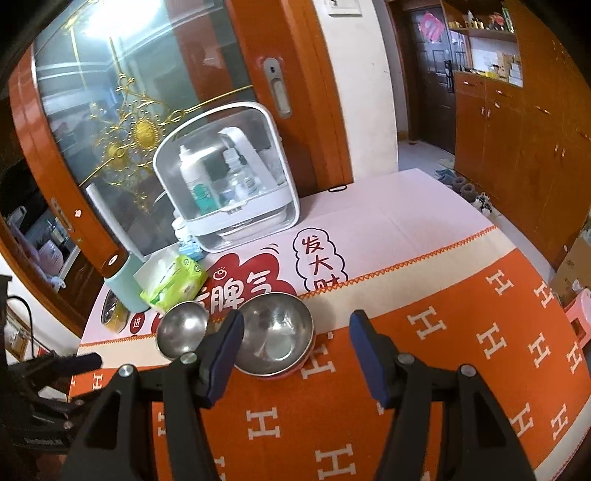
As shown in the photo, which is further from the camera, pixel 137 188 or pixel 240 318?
pixel 137 188

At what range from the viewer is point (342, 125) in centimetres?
49.6

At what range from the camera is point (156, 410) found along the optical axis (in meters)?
0.264

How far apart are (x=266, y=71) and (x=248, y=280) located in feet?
1.551

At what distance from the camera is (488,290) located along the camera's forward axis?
27.4cm

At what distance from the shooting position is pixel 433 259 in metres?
0.354

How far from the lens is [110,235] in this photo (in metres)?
0.563

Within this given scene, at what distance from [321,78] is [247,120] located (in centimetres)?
22.1

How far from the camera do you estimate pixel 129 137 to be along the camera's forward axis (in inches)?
16.18

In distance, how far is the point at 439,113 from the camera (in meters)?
1.957

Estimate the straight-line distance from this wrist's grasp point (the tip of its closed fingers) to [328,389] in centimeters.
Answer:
19.4

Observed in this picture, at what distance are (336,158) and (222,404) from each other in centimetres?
59.4

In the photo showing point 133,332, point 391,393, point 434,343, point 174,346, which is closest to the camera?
point 391,393

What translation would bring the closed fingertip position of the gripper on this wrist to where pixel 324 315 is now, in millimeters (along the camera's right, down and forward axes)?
(43, 57, 211)

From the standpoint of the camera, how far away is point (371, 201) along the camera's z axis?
51.9 centimetres

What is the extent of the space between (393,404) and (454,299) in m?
0.314

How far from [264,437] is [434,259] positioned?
1.293ft

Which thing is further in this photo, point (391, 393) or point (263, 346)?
point (263, 346)

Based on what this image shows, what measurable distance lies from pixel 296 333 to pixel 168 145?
42.1 cm

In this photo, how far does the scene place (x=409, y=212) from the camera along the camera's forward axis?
0.456 metres

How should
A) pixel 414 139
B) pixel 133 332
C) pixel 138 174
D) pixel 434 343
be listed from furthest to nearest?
pixel 414 139, pixel 138 174, pixel 133 332, pixel 434 343

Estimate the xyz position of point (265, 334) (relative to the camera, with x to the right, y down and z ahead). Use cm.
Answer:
(-4.4, 11.0, 29.9)

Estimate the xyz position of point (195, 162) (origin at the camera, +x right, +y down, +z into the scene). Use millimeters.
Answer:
(-206, -189, 401)

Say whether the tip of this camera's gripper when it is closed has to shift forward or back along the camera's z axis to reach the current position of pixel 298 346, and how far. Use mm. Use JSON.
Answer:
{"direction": "forward", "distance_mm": 137}

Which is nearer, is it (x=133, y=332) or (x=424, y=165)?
(x=133, y=332)

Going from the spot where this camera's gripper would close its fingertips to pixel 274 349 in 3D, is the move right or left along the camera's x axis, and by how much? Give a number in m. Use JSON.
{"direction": "left", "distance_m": 0.031}

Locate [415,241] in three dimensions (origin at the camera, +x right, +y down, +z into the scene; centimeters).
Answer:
(23.1, -2.6, 39.5)
